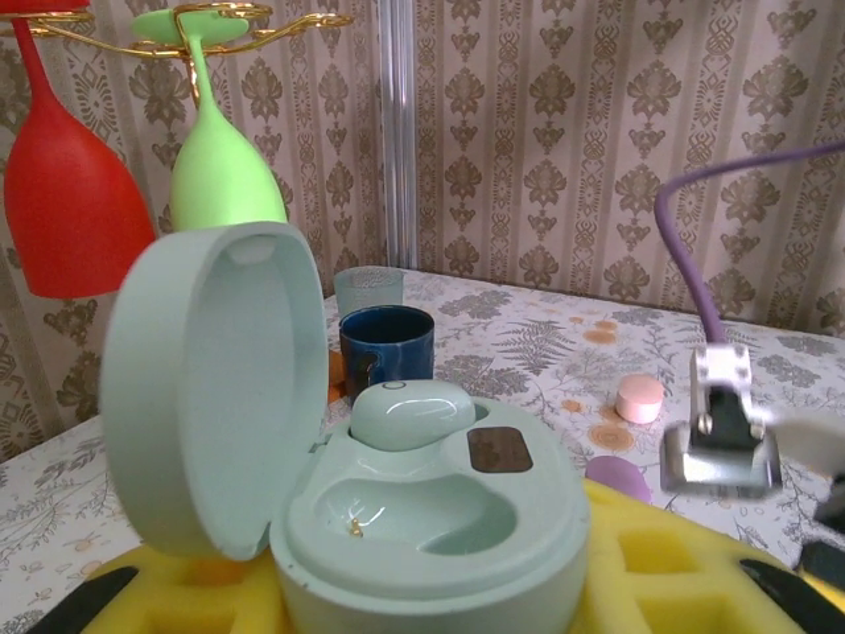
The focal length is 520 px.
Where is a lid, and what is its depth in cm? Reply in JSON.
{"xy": [215, 379], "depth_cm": 7.1}
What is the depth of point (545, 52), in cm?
74.2
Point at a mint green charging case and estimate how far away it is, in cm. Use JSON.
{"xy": [225, 468], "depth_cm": 6.6}
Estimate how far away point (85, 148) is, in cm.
31.3
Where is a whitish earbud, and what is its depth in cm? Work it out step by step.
Location: (398, 415)
Opposite edges: (353, 416), (474, 416)
Apparent span = 474 − 353 = 121 px
Actual span ≈ 2.0 cm
Distance from the camera = focal length × actual span ÷ apparent span = 520 × 2.0 ÷ 121 = 8.6 cm
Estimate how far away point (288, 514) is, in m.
0.06
